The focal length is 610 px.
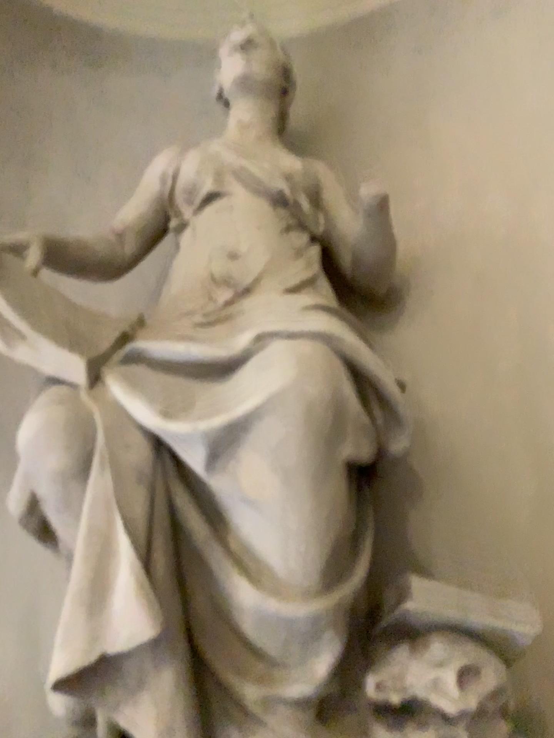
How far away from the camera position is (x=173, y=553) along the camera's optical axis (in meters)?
1.52

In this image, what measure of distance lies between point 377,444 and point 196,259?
1.04m

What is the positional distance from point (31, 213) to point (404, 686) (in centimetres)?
263

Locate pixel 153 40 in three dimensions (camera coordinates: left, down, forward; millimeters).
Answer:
(733, -1913, 3559)

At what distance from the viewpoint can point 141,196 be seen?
251cm

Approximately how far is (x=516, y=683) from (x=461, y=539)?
1.61 feet

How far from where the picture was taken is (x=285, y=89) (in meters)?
2.85

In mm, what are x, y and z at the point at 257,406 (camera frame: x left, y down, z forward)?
(47, 86, 1327)

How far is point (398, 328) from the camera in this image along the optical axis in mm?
2684

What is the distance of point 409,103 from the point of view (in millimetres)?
3051

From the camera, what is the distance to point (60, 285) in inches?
110

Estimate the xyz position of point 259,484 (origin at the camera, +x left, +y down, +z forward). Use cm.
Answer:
(4, 27, 138)

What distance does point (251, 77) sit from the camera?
2.65 m

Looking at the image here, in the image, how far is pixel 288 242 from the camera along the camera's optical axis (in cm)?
230

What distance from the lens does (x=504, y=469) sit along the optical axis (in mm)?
2256

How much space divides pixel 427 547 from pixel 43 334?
1.59 m

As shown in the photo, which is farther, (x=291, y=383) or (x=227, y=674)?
(x=227, y=674)

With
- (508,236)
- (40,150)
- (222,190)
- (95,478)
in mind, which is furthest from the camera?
(40,150)

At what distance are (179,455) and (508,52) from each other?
2494mm

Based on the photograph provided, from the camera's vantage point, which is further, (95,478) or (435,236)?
(435,236)

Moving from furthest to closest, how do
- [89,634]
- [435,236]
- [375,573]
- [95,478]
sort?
[435,236], [375,573], [95,478], [89,634]

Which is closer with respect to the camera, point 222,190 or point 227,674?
point 227,674

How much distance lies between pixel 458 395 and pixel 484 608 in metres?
1.03
